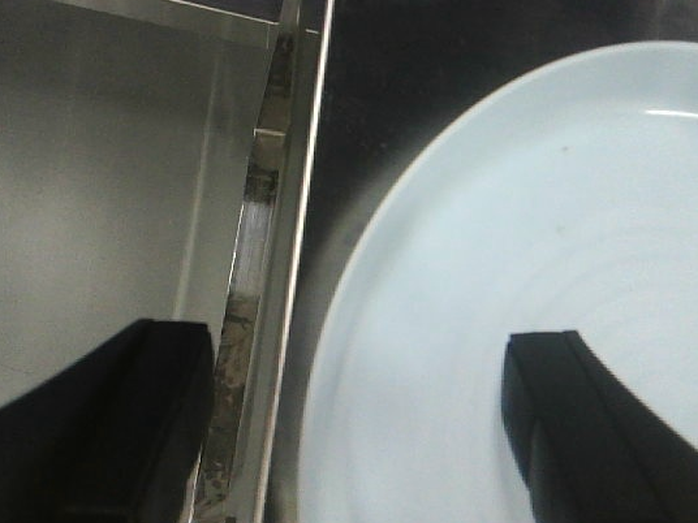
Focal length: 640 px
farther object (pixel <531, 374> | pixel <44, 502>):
Pixel <531, 374>
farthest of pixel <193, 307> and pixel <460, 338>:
Pixel <193, 307>
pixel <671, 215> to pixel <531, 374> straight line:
4 in
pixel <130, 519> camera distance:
3 in
